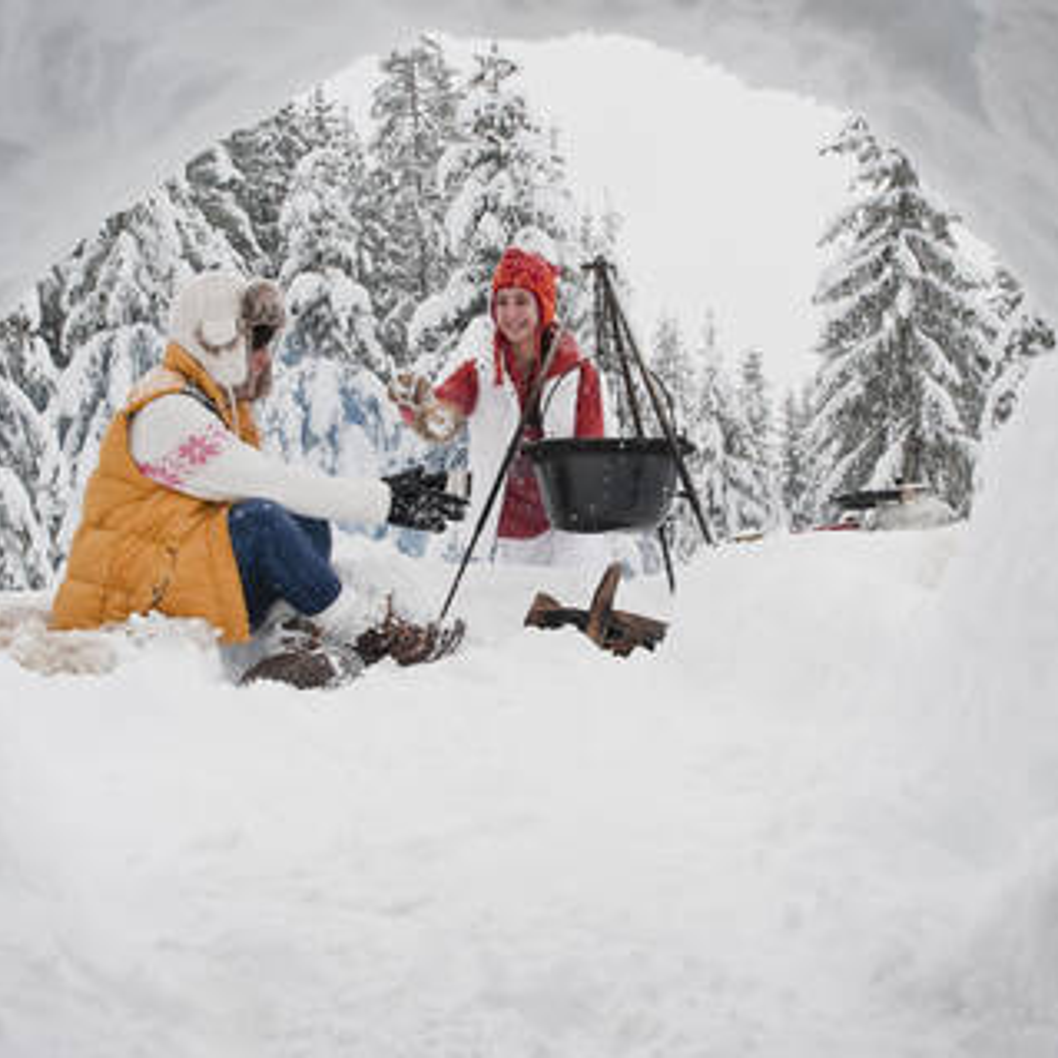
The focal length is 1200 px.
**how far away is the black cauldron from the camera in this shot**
About 3.57 metres.

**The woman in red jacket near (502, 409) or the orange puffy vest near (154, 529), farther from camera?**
The woman in red jacket.

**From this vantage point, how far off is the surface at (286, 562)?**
About 3.55 metres.

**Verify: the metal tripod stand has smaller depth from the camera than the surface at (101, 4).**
No.

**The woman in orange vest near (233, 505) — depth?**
About 3.50 metres.

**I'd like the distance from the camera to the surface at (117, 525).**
About 3.41 metres.

